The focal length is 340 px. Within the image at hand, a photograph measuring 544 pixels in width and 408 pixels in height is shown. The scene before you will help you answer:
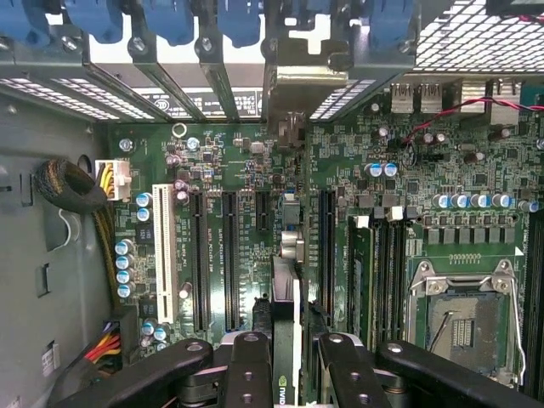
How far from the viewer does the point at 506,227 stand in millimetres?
223

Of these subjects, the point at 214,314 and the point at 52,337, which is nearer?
the point at 52,337

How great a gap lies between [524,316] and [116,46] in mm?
286

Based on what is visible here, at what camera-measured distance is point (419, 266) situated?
22.2cm

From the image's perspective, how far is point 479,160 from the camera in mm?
209

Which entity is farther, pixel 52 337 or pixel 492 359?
pixel 492 359

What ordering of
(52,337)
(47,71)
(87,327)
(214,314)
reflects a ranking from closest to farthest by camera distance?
1. (47,71)
2. (52,337)
3. (87,327)
4. (214,314)

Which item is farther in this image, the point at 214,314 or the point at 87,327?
the point at 214,314

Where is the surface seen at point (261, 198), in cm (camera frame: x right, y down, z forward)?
(-0.6, -0.6, 21.0)

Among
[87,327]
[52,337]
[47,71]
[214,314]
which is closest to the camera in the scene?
[47,71]

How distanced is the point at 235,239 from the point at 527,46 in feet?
0.578

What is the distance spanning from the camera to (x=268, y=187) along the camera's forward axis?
21.5 cm

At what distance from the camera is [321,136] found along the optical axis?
21.3 cm

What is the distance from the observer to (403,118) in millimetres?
212

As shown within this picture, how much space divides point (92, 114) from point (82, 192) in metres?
0.045

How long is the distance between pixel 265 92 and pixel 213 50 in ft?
0.145

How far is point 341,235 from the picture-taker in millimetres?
218

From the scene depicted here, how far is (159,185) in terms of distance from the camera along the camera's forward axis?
200 millimetres

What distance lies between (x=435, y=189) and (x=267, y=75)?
15.2cm

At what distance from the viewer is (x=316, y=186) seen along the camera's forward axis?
21.6 cm

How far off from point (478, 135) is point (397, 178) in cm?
6.0

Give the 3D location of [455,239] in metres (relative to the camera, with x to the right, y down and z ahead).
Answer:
(0.121, 0.021, 0.219)

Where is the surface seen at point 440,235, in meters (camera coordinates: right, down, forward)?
(0.111, 0.018, 0.217)
